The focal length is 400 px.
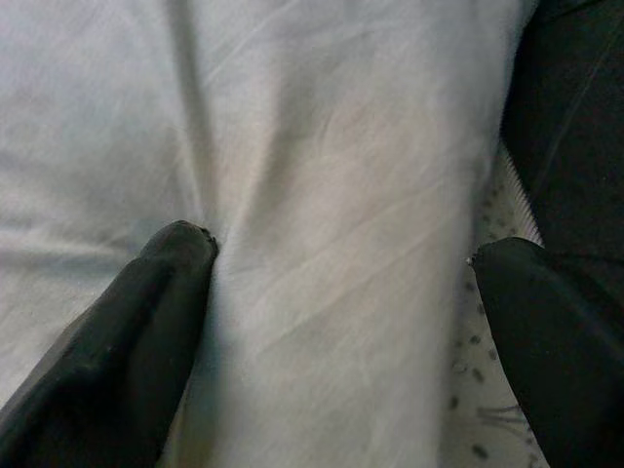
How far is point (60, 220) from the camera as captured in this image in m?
0.09

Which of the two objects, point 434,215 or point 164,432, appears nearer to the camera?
point 164,432

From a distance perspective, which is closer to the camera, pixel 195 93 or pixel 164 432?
pixel 164 432

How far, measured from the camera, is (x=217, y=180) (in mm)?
97

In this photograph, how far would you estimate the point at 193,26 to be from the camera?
98 mm

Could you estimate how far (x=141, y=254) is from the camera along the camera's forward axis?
0.08 metres

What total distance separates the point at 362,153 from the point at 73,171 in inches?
2.65

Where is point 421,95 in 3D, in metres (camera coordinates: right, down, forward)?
(0.028, -0.034, 0.105)

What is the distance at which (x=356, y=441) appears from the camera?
84 millimetres

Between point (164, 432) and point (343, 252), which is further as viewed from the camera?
point (343, 252)

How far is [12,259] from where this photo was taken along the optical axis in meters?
0.08

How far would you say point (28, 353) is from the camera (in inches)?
3.16

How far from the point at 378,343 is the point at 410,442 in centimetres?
2.1

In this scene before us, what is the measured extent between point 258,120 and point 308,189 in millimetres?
21

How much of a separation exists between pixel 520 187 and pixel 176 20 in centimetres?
34.1

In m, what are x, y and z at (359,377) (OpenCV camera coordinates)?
(0.009, 0.033, 0.087)

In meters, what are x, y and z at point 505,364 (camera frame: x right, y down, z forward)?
(0.042, 0.031, 0.088)

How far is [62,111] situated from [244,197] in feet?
0.15

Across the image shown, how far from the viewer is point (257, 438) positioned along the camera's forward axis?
8.3 cm

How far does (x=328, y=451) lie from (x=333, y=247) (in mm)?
44

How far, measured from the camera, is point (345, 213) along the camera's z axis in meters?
0.10
